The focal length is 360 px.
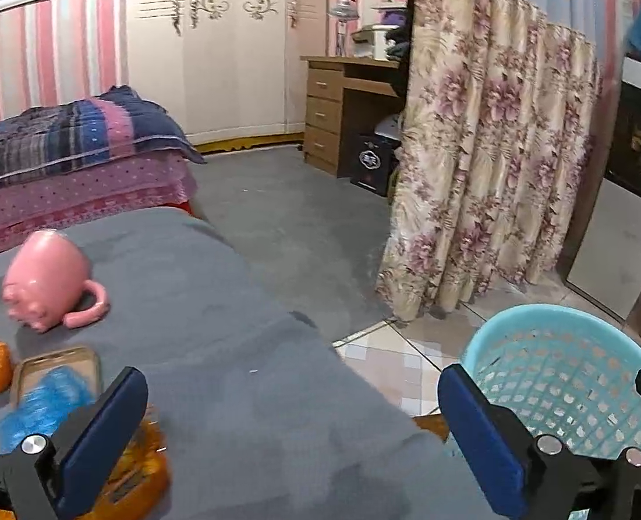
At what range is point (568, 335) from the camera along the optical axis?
319 mm

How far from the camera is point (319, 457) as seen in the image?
0.633 ft

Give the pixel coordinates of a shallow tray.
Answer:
(42, 368)

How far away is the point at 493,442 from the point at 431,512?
0.134 meters

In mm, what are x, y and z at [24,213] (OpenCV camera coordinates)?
(-929, -157, 845)

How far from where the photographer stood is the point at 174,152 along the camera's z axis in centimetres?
106.3

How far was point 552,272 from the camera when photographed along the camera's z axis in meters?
1.398

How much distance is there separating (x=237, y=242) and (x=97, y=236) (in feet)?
3.426

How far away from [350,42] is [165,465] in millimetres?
2627

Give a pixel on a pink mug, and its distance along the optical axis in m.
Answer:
(43, 281), 0.235 m

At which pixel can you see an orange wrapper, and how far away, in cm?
(128, 488), 13.9 cm

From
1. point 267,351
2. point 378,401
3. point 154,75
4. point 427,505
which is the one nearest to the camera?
point 427,505

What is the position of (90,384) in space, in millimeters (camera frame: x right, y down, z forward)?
(-163, 89, 208)

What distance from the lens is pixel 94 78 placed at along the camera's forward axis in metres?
2.209

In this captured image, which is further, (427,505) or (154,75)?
(154,75)

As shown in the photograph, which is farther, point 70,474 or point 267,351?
point 267,351

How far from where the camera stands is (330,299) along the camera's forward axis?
45.25 inches

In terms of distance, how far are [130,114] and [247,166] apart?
126.5cm

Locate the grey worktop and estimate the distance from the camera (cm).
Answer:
(262, 482), 17.5 cm

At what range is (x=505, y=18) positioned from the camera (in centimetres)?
61.6

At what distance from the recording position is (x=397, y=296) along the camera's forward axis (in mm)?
973

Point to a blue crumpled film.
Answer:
(49, 412)
